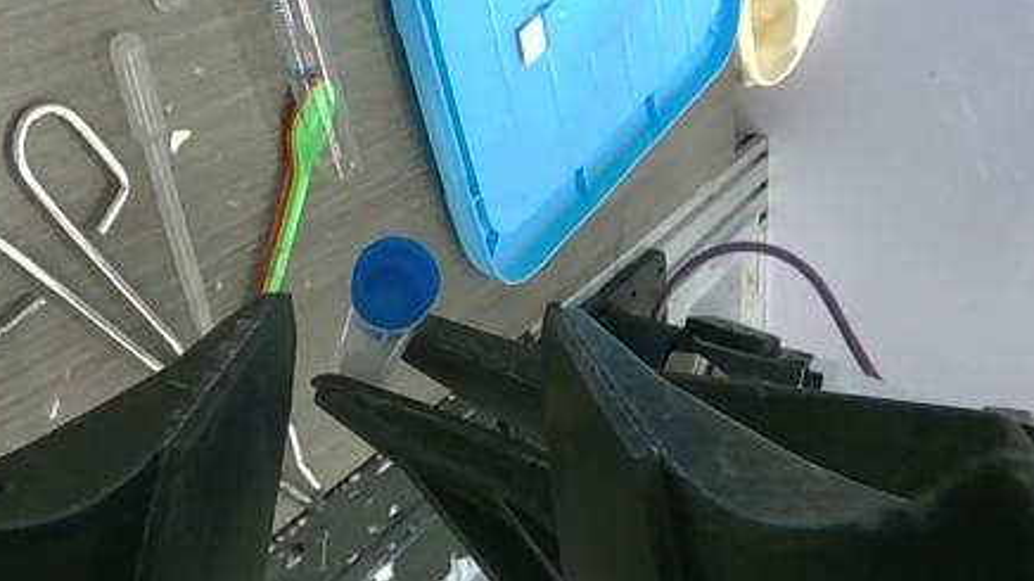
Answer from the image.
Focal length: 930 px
<question>What does the blue cap at <397, 281> measure across?</question>
<answer>1.2 centimeters wide.</answer>
<question>Which has the larger depth value, the pipette at <129, 50> or the blue cap at <397, 281>?</question>
<answer>The pipette is farther.</answer>
